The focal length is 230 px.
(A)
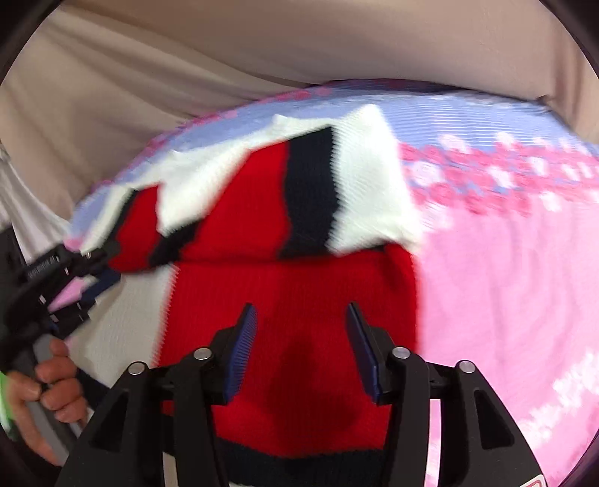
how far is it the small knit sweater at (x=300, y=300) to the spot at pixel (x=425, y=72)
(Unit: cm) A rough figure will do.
around 38 centimetres
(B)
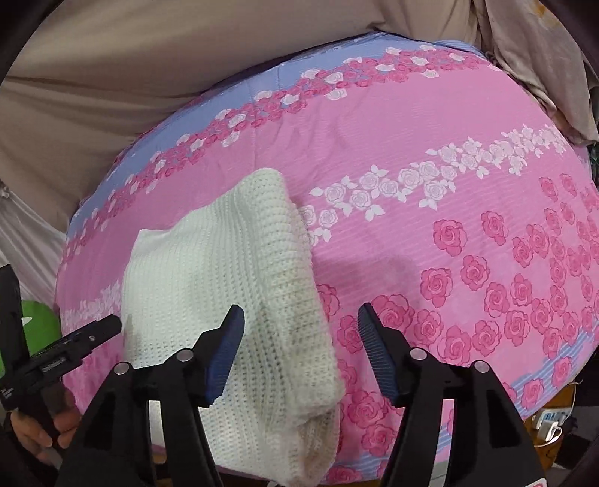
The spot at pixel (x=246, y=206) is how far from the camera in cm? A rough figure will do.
around 17 centimetres
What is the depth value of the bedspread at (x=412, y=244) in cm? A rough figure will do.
around 19 centimetres
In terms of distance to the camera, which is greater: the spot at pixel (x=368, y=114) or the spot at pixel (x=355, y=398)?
the spot at pixel (x=368, y=114)
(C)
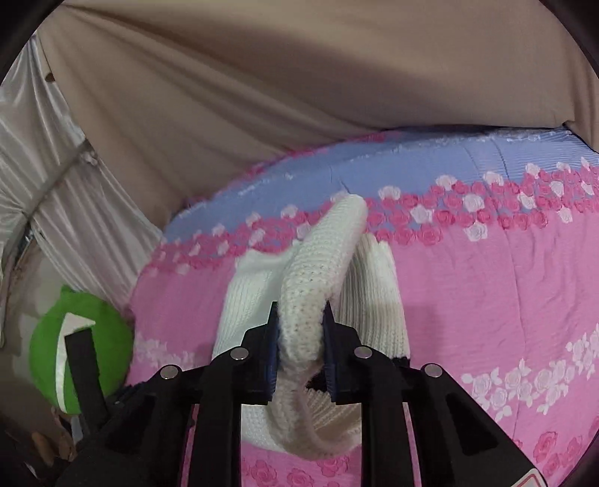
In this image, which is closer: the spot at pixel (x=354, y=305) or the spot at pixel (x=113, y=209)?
the spot at pixel (x=354, y=305)
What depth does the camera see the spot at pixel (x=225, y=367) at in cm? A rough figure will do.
around 7 centimetres
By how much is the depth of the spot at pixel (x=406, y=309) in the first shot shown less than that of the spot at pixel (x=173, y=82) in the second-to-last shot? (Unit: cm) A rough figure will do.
27 centimetres
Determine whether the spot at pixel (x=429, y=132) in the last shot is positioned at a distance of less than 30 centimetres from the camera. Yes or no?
no
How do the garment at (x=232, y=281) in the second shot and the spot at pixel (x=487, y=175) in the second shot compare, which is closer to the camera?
the garment at (x=232, y=281) in the second shot
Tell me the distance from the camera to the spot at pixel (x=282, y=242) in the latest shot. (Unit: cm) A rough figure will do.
around 39 centimetres
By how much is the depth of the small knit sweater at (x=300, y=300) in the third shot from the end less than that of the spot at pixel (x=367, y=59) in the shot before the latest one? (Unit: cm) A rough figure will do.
14 centimetres
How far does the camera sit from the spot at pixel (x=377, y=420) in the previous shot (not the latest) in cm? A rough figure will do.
around 14 centimetres
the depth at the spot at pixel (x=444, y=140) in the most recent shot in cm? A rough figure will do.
around 36 centimetres
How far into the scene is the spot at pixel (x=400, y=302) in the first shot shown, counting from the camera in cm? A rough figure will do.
around 15 centimetres
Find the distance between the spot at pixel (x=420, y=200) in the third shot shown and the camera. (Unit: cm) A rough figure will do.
around 31 centimetres
